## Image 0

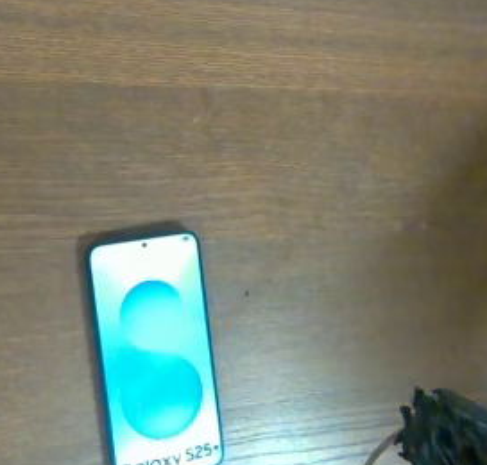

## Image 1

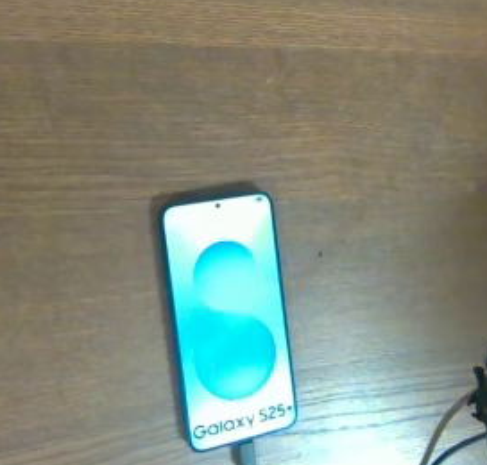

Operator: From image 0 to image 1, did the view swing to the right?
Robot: no
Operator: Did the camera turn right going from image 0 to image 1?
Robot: no
